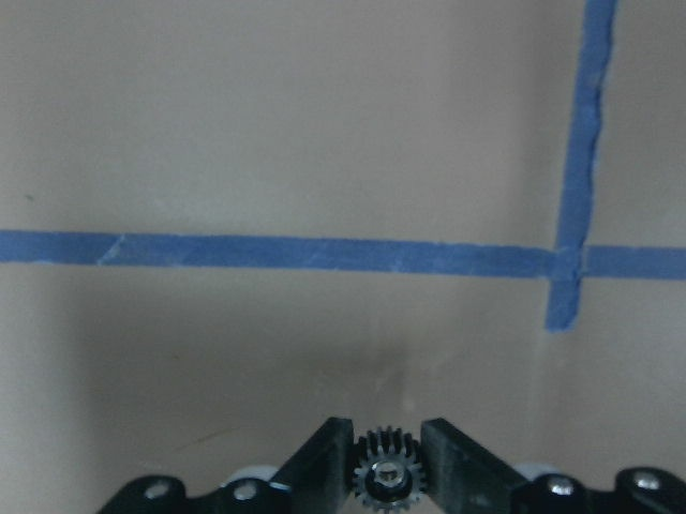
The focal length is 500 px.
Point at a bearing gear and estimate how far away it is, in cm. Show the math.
Pixel: (389, 479)
Edges: (354, 474), (421, 466)
Apparent span = sqrt((421 - 354)^2 + (474 - 466)^2) = 67 px
Real span: about 1.9 cm
Depth = focal length * real span / apparent span = 500 * 1.9 / 67 = 14.2 cm
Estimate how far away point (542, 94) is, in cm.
14.8
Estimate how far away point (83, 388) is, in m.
0.17
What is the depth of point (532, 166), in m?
0.15
